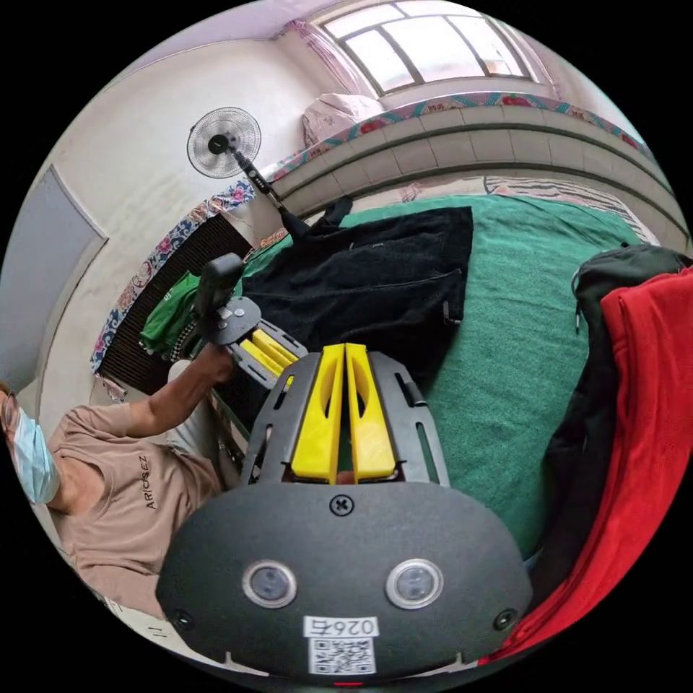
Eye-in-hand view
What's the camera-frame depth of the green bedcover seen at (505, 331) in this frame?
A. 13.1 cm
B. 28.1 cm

B.

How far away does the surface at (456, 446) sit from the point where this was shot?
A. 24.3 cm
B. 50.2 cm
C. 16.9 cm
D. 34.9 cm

A.

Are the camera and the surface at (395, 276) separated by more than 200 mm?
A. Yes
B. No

A.

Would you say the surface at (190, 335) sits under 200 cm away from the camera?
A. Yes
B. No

A.

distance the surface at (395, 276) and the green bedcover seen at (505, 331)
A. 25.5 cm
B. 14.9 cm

A.

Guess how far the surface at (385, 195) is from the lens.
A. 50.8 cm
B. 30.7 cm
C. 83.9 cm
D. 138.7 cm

C.

